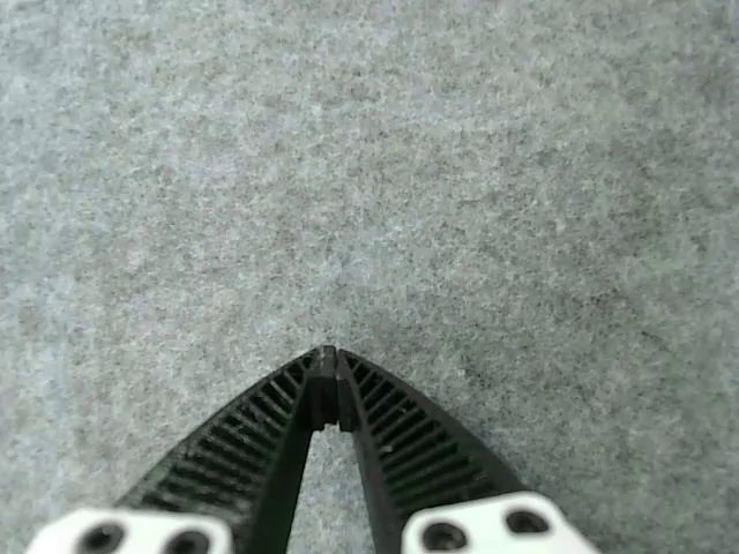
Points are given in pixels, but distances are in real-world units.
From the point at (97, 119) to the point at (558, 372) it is 5.6 in.
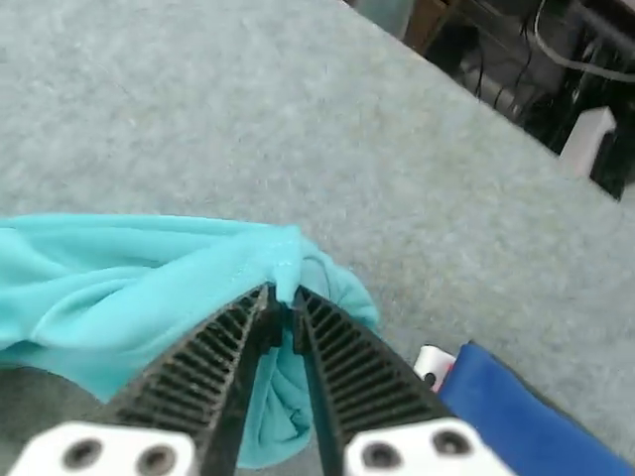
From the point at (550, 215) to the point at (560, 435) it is 6.7 in.
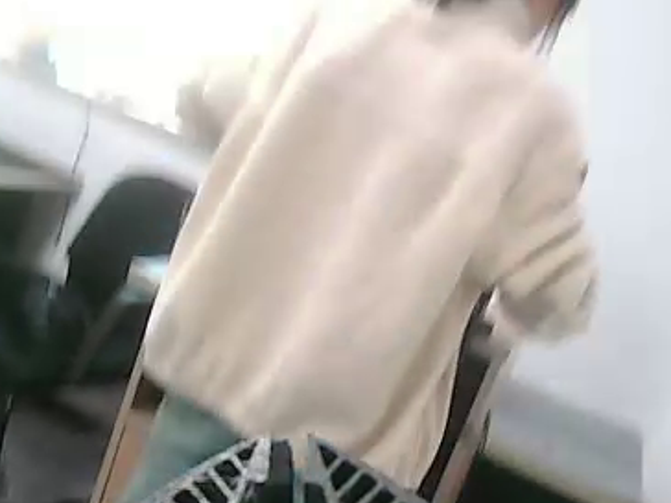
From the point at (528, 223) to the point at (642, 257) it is 42.9 in.
